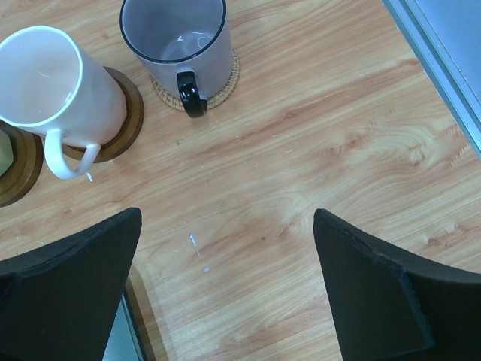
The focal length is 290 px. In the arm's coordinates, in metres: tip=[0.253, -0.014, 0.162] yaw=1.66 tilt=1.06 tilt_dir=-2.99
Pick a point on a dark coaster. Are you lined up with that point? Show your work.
Dark coaster: pixel (124, 139)
Going straight down, the gripper lands at: (247, 226)
Offset right in the picture: about -0.129 m
Offset up in the picture: about 0.091 m
Picture right, in the arm's axes = (cos(yaw), sin(yaw)) = (cos(1.66), sin(1.66)) = (-0.089, 0.996)
Picture up, in the arm's axes = (-sin(yaw), cos(yaw)) = (-0.996, -0.089)
Move = offset right * picture right + offset up * picture up = -0.129 * (-0.089, 0.996) + 0.091 * (-0.996, -0.089) = (-0.079, -0.137) m
Target = tip + move = (0.253, -0.014) + (-0.079, -0.137) = (0.174, -0.151) m
Length of the move = sqrt((-0.079)^2 + (-0.137)^2) = 0.158 m
Lined up (within 0.02 m)? 0.158 >= 0.02, so no
